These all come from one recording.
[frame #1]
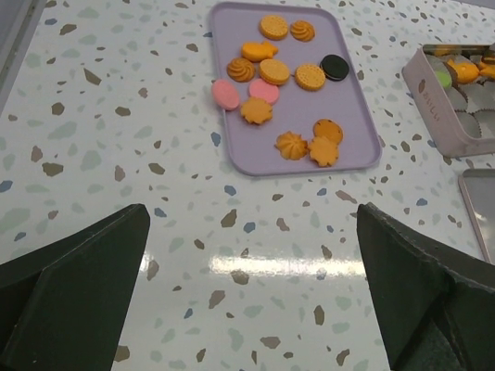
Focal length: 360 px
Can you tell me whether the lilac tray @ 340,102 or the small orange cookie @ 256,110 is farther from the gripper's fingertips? The lilac tray.
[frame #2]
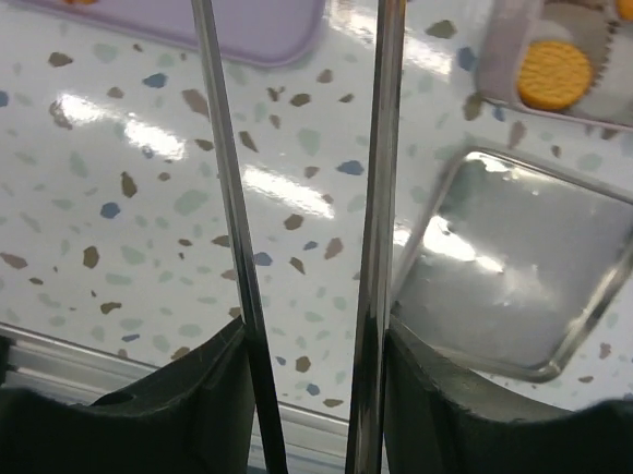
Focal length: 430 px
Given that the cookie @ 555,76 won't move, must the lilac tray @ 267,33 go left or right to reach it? Right.
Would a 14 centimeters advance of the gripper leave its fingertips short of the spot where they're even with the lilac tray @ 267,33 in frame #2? Yes.
